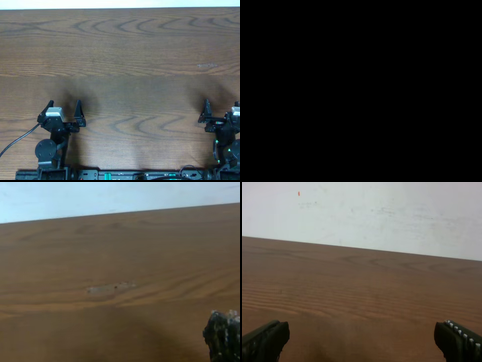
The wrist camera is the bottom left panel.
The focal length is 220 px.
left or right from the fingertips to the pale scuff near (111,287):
right
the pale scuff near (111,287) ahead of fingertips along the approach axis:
0.24 meters
